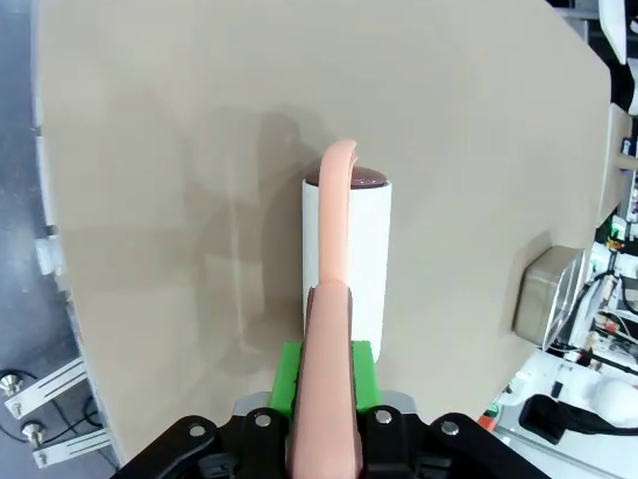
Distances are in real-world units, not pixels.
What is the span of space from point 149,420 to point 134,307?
6.3cm

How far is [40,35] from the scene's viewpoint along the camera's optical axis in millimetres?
116

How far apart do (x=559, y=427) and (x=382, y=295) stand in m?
2.835

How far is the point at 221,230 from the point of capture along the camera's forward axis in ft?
0.638

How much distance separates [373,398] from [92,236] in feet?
0.396

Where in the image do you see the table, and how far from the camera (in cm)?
[157, 131], 16.0 cm

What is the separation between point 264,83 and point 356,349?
128 mm

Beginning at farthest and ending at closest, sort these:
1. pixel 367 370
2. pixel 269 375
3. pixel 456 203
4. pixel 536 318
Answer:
1. pixel 536 318
2. pixel 456 203
3. pixel 269 375
4. pixel 367 370

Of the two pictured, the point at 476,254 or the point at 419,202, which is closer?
the point at 419,202

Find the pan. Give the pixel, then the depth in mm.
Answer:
(548, 294), 503 mm

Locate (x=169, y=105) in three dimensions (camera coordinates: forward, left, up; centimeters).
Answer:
(16.1, 6.1, 5.5)

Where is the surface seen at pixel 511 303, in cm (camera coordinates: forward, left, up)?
(53.2, -26.3, -8.6)

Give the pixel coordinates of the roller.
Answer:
(341, 254)

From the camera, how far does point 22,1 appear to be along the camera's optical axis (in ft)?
2.126

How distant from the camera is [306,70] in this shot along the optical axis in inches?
8.07

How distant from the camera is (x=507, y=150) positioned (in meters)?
0.405

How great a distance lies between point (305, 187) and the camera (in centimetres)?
19.6

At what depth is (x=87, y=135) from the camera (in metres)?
0.140

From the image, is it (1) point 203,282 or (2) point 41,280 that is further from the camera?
(2) point 41,280

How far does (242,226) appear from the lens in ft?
0.664
